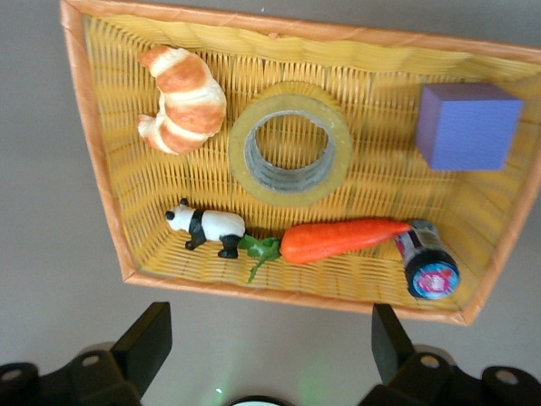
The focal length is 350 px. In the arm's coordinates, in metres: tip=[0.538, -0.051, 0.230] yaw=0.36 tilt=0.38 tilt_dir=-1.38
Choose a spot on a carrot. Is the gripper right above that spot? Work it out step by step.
Carrot: pixel (307, 242)
Spot straight below the gripper: (296, 152)
Error right in the picture ≈ 0.011 m
Error up in the picture ≈ -0.095 m
Picture right, in the arm's axes = (cos(yaw), sin(yaw)) = (cos(0.36), sin(0.36)) = (0.936, 0.352)
Picture up, in the arm's axes = (-sin(yaw), cos(yaw)) = (-0.352, 0.936)
Move = error right * picture right + error up * picture up = 0.011 * (0.936, 0.352) + (-0.095) * (-0.352, 0.936) = (0.044, -0.085) m
Goal = tip + move = (0.538, -0.051) + (0.044, -0.085) = (0.582, -0.136) m
Length of the move = sqrt(0.044^2 + (-0.085)^2) = 0.096 m
Lined up (within 0.02 m)? 0.096 >= 0.02, so no
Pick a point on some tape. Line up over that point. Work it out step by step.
Tape: pixel (281, 187)
Spot straight below the gripper: (296, 152)
Error right in the picture ≈ -0.013 m
Error up in the picture ≈ -0.021 m
Picture right, in the arm's axes = (cos(yaw), sin(yaw)) = (cos(0.36), sin(0.36)) = (0.936, 0.352)
Picture up, in the arm's axes = (-sin(yaw), cos(yaw)) = (-0.352, 0.936)
Move = error right * picture right + error up * picture up = -0.013 * (0.936, 0.352) + (-0.021) * (-0.352, 0.936) = (-0.005, -0.024) m
Goal = tip + move = (0.538, -0.051) + (-0.005, -0.024) = (0.533, -0.075) m
Length of the move = sqrt((-0.005)^2 + (-0.024)^2) = 0.025 m
Lined up already (within 0.02 m)? 0.025 >= 0.02, so no
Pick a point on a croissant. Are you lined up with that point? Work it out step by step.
Croissant: pixel (191, 115)
Spot straight below the gripper: (296, 152)
Error right in the picture ≈ -0.088 m
Error up in the picture ≈ 0.053 m
Picture right, in the arm's axes = (cos(yaw), sin(yaw)) = (cos(0.36), sin(0.36)) = (0.936, 0.352)
Picture up, in the arm's axes = (-sin(yaw), cos(yaw)) = (-0.352, 0.936)
Move = error right * picture right + error up * picture up = -0.088 * (0.936, 0.352) + 0.053 * (-0.352, 0.936) = (-0.101, 0.019) m
Goal = tip + move = (0.538, -0.051) + (-0.101, 0.019) = (0.437, -0.032) m
Length of the move = sqrt((-0.101)^2 + 0.019^2) = 0.103 m
Lined up (within 0.02 m)? 0.103 >= 0.02, so no
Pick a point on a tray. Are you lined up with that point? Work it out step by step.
Tray: pixel (374, 70)
Spot straight below the gripper: (296, 152)
Error right in the picture ≈ 0.073 m
Error up in the picture ≈ 0.083 m
Picture right, in the arm's axes = (cos(yaw), sin(yaw)) = (cos(0.36), sin(0.36)) = (0.936, 0.352)
Picture up, in the arm's axes = (-sin(yaw), cos(yaw)) = (-0.352, 0.936)
Move = error right * picture right + error up * picture up = 0.073 * (0.936, 0.352) + 0.083 * (-0.352, 0.936) = (0.039, 0.103) m
Goal = tip + move = (0.538, -0.051) + (0.039, 0.103) = (0.577, 0.052) m
Length of the move = sqrt(0.039^2 + 0.103^2) = 0.110 m
Lined up (within 0.02 m)? 0.110 >= 0.02, so no
